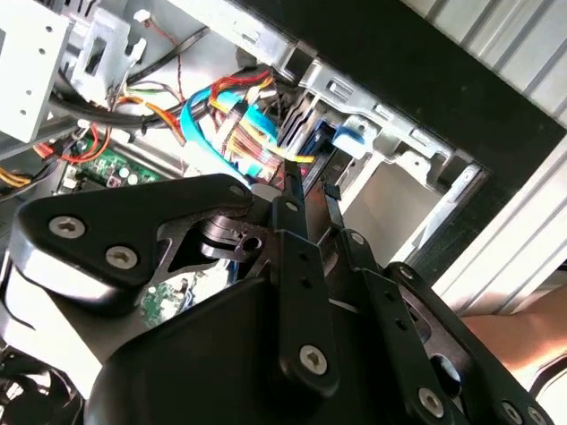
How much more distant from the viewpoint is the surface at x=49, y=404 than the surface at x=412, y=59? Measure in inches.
6.8 inches
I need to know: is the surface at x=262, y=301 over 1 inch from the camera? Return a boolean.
true
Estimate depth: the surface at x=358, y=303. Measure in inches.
3.7 inches
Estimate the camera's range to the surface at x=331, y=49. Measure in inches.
5.8 inches
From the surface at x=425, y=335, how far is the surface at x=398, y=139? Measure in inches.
4.4 inches
